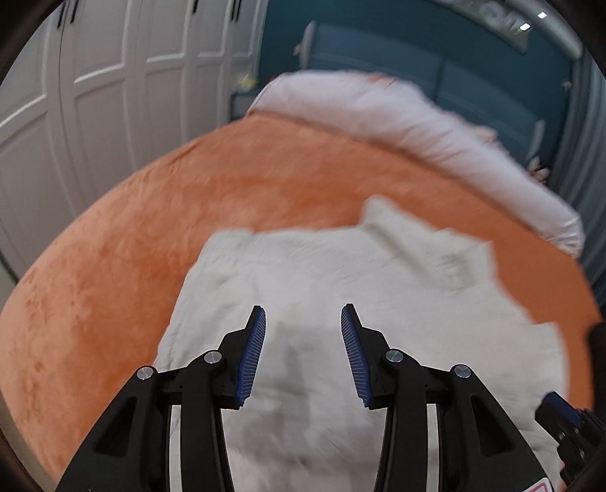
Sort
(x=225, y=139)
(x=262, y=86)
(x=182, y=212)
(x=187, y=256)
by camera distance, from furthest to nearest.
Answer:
(x=262, y=86)
(x=225, y=139)
(x=182, y=212)
(x=187, y=256)

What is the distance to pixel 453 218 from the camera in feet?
1.534

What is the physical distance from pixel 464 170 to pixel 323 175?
54.4 centimetres

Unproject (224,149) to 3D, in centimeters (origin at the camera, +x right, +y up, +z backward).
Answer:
(-19.0, 25.3, -50.5)

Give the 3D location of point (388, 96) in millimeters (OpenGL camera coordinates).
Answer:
(300, 565, -667)

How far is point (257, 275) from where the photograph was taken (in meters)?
0.227

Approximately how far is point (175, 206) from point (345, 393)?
0.345 metres

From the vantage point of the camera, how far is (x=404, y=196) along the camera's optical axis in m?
0.488

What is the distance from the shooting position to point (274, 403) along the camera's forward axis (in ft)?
0.499

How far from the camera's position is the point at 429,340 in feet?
0.677

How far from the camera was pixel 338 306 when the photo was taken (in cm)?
21.8

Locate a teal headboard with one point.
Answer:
(435, 57)

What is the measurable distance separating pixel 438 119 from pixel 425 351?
2.628 ft

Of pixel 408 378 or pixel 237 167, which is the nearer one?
pixel 408 378

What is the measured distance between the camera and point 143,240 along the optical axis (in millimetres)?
270

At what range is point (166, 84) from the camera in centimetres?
84.3

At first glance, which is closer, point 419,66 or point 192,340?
point 192,340

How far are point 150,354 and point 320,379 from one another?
158 millimetres
